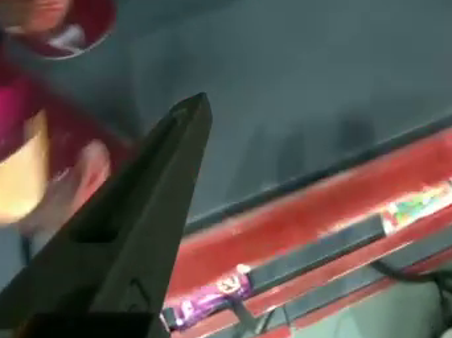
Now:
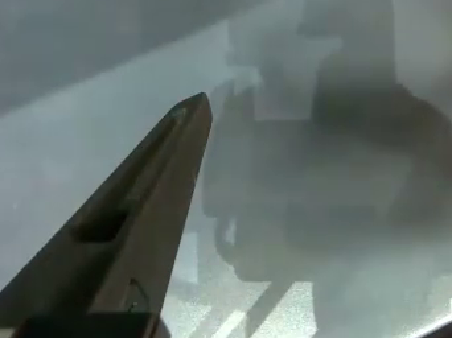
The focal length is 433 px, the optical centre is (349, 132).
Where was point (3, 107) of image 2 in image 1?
out of view
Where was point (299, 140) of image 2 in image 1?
[404, 13]
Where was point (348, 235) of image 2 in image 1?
[435, 56]
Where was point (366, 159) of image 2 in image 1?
[443, 22]
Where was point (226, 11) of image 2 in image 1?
out of view
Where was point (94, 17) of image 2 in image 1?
out of view
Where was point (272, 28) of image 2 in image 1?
out of view
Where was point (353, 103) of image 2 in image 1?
out of view
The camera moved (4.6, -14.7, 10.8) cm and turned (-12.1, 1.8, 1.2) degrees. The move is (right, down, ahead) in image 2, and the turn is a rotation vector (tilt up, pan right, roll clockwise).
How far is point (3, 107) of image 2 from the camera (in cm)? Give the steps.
In image 1: out of view, so can't triangulate
Depth by eye ~ 17.0 cm
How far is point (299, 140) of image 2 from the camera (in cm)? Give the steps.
In image 1: (404, 13)
Lens distortion: small
Corrected for the turn = (404, 13) rotated by (12.1, -1.8, -1.2) degrees = (391, -94)
Disparity in y = -94 - 140 = -234 px
Pixels from centre = -94 - 132 = -226 px
Depth = (focal length * move down - pixels from centre * move ahead) / disparity = (433 * (-14.7) - (-226) * 10.8) / (-234) = (-6365.1 - (-2440.8)) / (-234) = -3924.3 / (-234) = 16.8 cm
